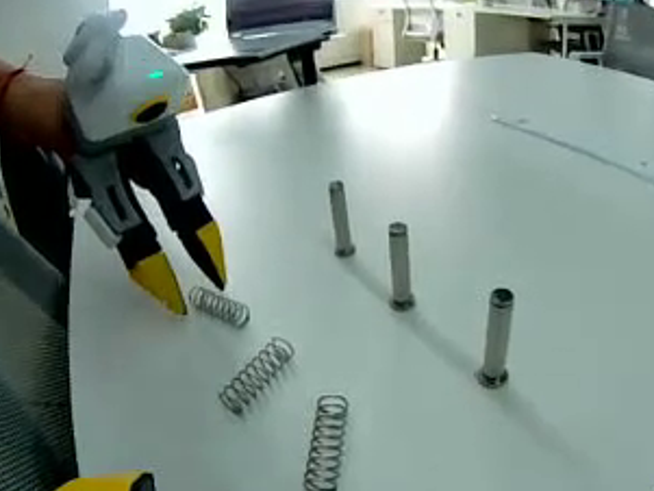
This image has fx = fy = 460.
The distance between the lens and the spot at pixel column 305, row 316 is 30.4 cm.
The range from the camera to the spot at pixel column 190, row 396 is 25.6 cm.
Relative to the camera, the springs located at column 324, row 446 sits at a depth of 21.2 cm.
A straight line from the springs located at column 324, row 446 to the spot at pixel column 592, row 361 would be 15.8 cm long.
